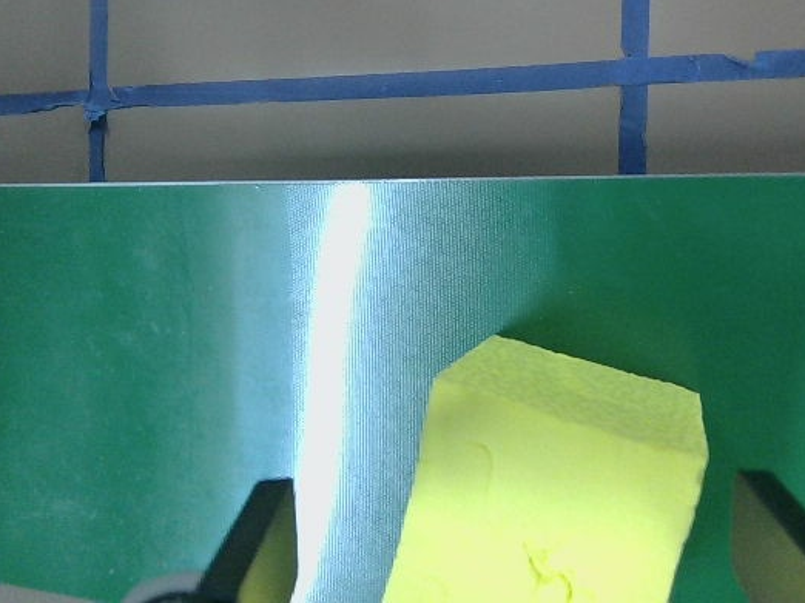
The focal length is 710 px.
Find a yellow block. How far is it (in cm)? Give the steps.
Position in the image: (562, 468)
Edges: (418, 464), (690, 526)
Size in pixels = sqrt((690 - 418)^2 + (526 - 464)^2) = 279 px
Real size ≈ 6.1 cm
Depth = focal length * real size / size in pixels = 710 * 6.1 / 279 = 15.5 cm
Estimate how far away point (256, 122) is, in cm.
30.9
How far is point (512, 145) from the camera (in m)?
0.278
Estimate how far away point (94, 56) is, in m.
0.331
